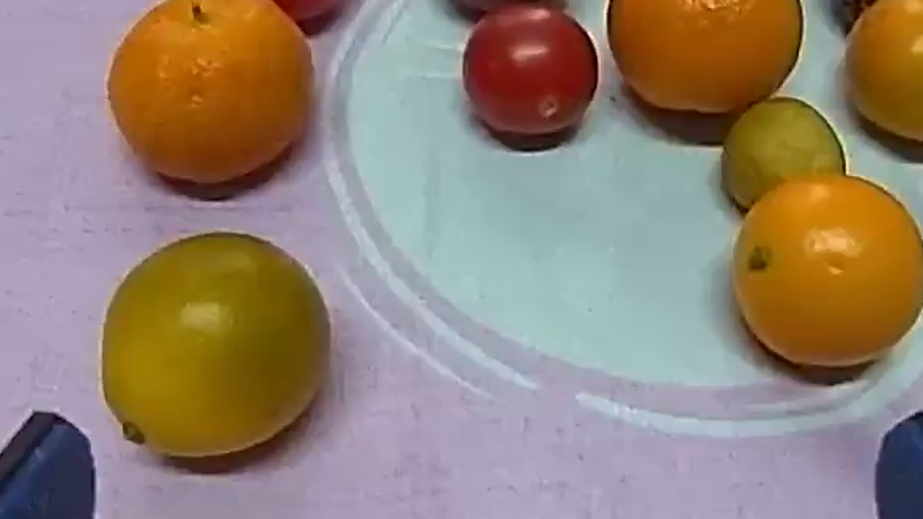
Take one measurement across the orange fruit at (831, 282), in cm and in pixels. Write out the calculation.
True size: about 3.7 cm
Opposite edges: (831, 173), (831, 373)
Size in the image = 373 - 173 = 200 px
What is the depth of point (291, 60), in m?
0.194
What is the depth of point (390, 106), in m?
0.217
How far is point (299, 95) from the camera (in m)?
0.196
